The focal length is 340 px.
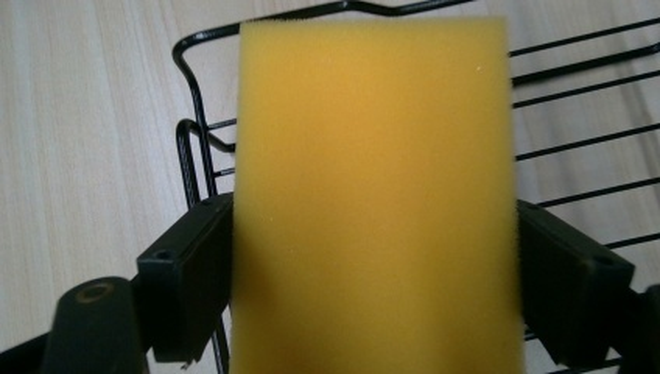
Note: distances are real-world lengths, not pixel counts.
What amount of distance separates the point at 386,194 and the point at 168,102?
130mm

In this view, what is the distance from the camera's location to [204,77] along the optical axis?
15.9cm

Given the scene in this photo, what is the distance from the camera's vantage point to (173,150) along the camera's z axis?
15.7 cm

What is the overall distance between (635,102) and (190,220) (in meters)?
0.187

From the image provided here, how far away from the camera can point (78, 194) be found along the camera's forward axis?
0.157 meters

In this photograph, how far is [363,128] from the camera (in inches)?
2.91

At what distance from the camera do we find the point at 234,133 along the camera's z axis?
0.157 metres

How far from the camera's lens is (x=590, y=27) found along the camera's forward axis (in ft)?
0.501

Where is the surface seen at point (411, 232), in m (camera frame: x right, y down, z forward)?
(0.018, 0.010, 0.075)

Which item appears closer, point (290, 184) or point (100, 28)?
point (290, 184)

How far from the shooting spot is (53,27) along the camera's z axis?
16.6 centimetres

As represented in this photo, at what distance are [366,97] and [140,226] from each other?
13.0cm

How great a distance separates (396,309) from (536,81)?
134 millimetres

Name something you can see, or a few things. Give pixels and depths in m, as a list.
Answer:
- sponge (374, 194): 0.074 m

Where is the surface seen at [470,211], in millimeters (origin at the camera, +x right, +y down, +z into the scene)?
(32, 6, 76)

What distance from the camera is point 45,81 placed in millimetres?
163

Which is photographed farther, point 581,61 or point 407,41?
point 581,61
